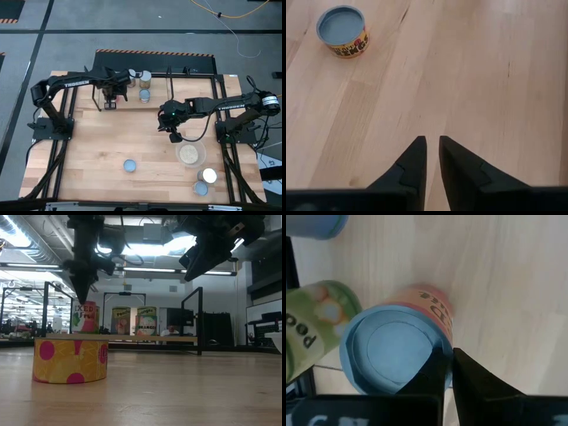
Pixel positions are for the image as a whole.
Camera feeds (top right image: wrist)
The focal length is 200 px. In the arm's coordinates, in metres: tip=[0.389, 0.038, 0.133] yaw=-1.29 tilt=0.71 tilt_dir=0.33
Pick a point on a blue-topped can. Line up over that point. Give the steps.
Blue-topped can: at (343, 31)
Spot straight below the gripper: (429, 168)
Offset right in the picture: about -0.112 m
Offset up in the picture: about 0.178 m
Picture right, in the arm's axes = (cos(yaw), sin(yaw)) = (cos(-1.29), sin(-1.29)) = (0.277, -0.961)
Picture up, in the arm's axes = (-sin(yaw), cos(yaw)) = (0.961, 0.277)
Move = offset right * picture right + offset up * picture up = -0.112 * (0.277, -0.961) + 0.178 * (0.961, 0.277) = (0.140, 0.157) m
New position = tip + move = (0.389, 0.038) + (0.140, 0.157) = (0.529, 0.195) m
Distance to move = sqrt(0.140^2 + 0.157^2) = 0.210 m
Lined up before the move (within 0.02 m)? 0.210 >= 0.02, so no
